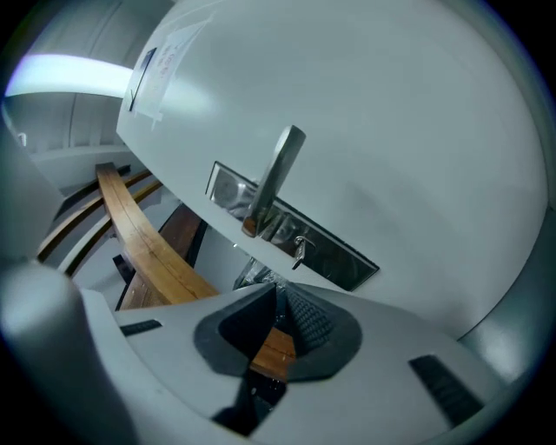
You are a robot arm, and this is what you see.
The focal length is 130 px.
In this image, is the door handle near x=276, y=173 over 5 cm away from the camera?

yes

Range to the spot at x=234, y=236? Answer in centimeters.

approx. 25.5 cm

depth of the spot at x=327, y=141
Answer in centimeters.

approx. 15.4 cm

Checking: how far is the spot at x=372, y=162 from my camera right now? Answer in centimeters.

approx. 14.6 cm

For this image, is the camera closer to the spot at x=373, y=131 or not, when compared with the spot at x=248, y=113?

yes

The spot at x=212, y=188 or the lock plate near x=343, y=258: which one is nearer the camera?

the lock plate near x=343, y=258

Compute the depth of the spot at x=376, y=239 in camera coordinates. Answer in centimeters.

approx. 17.5 cm

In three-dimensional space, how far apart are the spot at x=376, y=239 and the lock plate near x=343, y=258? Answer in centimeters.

approx. 6.0 cm

